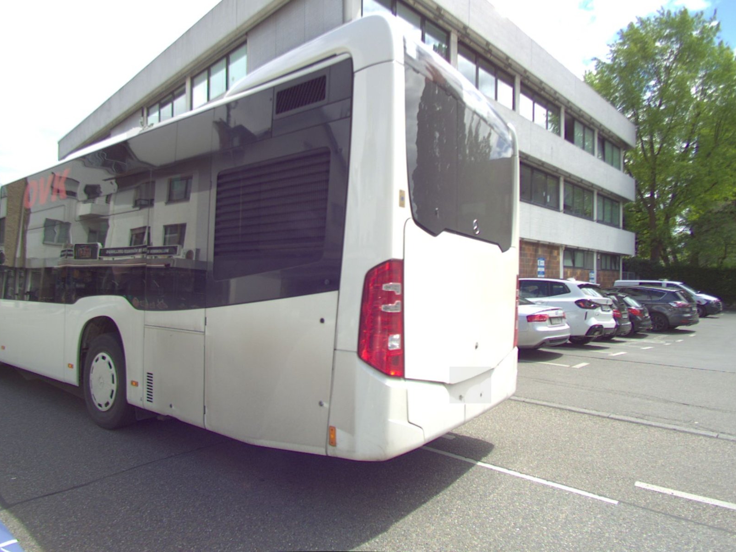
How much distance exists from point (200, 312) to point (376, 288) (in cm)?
163

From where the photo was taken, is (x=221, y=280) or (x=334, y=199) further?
(x=221, y=280)

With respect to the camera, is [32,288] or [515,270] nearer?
[515,270]

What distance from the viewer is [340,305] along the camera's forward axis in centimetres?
271

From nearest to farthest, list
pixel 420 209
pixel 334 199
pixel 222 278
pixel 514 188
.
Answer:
pixel 514 188
pixel 420 209
pixel 334 199
pixel 222 278

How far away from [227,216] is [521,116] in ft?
14.5

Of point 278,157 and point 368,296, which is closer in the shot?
point 368,296

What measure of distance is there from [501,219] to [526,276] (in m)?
0.30

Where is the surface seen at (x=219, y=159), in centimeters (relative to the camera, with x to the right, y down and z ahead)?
(-116, -88, 349)

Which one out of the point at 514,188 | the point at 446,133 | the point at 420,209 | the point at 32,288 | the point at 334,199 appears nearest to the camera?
the point at 514,188

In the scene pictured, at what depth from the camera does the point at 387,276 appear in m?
2.57

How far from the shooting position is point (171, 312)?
3720 millimetres

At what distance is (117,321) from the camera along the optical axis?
421 centimetres

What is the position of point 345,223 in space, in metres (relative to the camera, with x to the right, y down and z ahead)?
(-0.14, -0.32, 2.85)

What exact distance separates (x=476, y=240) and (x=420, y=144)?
0.61 meters

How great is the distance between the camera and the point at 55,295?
16.7 ft

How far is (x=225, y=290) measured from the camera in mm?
3311

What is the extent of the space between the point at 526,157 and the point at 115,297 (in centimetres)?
393

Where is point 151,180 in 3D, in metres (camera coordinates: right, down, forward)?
(-1.89, -0.82, 3.88)

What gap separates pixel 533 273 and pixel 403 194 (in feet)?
2.67

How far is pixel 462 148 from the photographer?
2332mm

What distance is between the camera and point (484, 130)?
229 centimetres

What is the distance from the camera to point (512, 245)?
225cm
